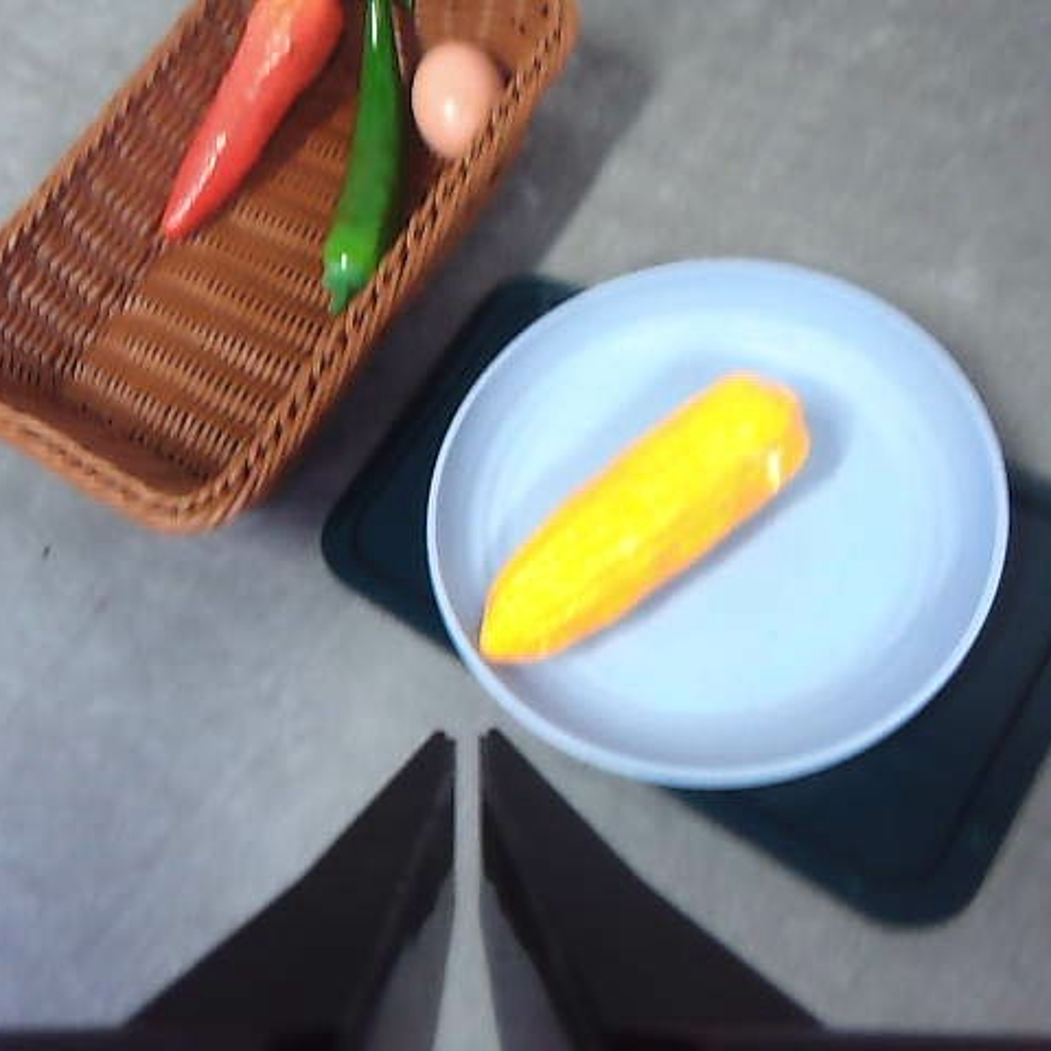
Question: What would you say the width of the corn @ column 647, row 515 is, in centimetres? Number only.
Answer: 5

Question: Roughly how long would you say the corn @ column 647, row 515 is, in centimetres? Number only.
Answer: 14

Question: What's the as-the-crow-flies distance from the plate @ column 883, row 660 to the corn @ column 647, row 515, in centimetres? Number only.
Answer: 9

